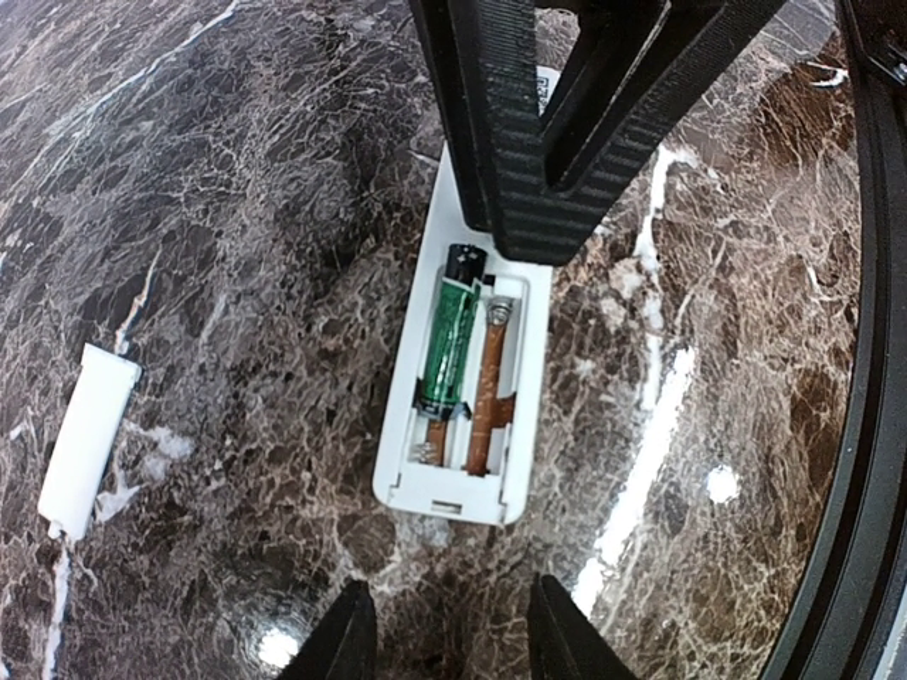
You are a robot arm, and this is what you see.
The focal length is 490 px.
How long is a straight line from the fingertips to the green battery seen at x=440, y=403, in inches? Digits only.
2
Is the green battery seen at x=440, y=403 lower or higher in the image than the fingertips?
higher
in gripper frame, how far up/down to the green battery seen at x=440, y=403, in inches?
1 up
